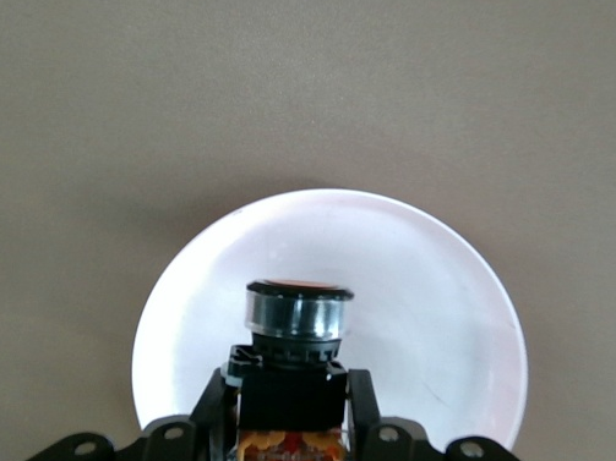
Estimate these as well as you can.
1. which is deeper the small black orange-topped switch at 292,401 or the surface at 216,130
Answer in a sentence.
Seen from the camera, of the small black orange-topped switch at 292,401 and the surface at 216,130 the further one is the surface at 216,130.
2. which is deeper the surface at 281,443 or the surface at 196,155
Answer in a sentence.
Seen from the camera, of the surface at 281,443 and the surface at 196,155 the further one is the surface at 196,155.
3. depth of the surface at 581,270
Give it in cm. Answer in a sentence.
The photo places the surface at 581,270 at a depth of 22.9 cm.
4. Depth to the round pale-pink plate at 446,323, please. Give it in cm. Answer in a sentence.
Along the camera's viewing axis, the round pale-pink plate at 446,323 is 22.9 cm out.
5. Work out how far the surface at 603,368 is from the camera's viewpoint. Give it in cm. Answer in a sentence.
The camera sees the surface at 603,368 at a depth of 23.7 cm.
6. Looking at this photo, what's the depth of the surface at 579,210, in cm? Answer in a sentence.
The camera is separated from the surface at 579,210 by 22.4 cm.
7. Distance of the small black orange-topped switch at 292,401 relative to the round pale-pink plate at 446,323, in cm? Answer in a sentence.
From the round pale-pink plate at 446,323 to the small black orange-topped switch at 292,401 it is 11.3 cm.
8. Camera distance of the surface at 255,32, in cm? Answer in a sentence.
From where the picture was taken, the surface at 255,32 is about 21.8 cm away.
